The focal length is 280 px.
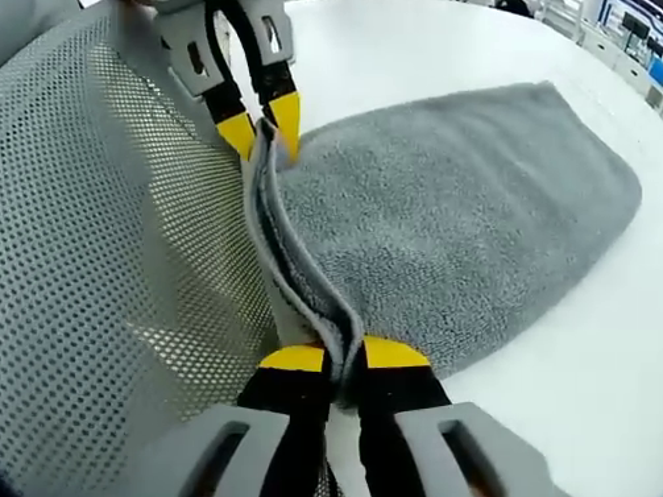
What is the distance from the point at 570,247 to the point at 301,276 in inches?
7.00

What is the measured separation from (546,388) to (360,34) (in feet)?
1.51

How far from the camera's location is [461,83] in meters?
0.25

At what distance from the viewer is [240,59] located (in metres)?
0.29

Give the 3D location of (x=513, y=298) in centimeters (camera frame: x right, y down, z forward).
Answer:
(9.9, 3.0, 12.8)

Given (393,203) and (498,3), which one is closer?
(393,203)

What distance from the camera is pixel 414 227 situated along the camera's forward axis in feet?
0.49

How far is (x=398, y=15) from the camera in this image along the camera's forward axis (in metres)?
0.40

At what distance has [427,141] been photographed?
0.588ft

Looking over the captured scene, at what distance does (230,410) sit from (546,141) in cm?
27.3

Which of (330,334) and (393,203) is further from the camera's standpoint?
(393,203)

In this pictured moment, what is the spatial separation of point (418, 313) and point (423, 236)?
43 mm

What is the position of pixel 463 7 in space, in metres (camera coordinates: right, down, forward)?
(0.382, -0.675, 0.504)

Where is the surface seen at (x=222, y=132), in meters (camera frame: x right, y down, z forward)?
(-0.066, -0.068, 0.148)

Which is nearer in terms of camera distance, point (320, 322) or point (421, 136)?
point (320, 322)

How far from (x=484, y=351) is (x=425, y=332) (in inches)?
1.42

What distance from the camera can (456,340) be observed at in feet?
0.40

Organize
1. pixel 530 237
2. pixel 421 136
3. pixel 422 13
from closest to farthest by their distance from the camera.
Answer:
pixel 530 237, pixel 421 136, pixel 422 13

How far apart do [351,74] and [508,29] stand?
0.57m

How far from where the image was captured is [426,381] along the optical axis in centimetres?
7.8

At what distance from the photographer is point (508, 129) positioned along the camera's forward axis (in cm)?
17.9

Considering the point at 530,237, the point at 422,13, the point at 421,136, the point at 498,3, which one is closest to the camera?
the point at 530,237

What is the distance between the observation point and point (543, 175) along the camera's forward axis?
0.16 metres
